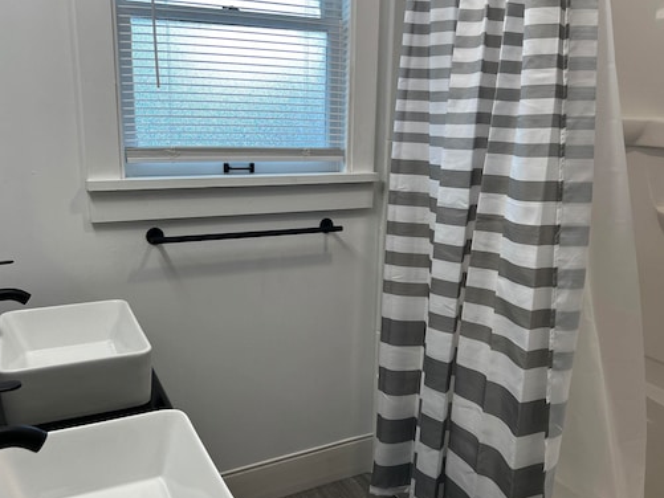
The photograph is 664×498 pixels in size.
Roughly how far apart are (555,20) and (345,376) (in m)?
1.31

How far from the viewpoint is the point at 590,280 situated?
1269 millimetres

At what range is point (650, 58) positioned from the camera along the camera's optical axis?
1.77 m

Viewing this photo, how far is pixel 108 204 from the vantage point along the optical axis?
1.59m

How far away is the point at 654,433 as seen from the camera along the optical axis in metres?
1.78

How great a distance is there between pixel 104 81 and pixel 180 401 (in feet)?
3.04

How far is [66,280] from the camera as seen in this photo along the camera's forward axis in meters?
1.59

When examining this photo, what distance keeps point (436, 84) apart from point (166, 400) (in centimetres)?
102

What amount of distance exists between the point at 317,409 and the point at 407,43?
3.91 ft

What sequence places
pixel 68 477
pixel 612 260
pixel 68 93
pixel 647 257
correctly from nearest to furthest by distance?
1. pixel 68 477
2. pixel 612 260
3. pixel 68 93
4. pixel 647 257

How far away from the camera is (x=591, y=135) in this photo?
120cm

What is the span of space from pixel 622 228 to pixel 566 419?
44 centimetres

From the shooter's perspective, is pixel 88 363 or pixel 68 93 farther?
pixel 68 93

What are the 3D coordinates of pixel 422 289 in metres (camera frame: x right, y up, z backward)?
(0.26, -0.12, -1.74)

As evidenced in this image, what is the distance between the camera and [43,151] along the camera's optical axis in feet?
4.96

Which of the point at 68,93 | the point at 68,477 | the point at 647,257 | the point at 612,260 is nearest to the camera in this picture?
the point at 68,477

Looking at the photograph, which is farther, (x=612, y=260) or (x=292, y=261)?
(x=292, y=261)

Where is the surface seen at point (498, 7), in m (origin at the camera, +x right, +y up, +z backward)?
(0.37, 0.54, -1.38)

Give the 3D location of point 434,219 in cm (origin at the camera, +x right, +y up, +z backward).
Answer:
(28, 8, -165)

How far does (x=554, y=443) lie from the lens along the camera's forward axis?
1.27 meters

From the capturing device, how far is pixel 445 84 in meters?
1.56

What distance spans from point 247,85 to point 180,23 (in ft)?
0.76

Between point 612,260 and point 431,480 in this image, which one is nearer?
point 612,260
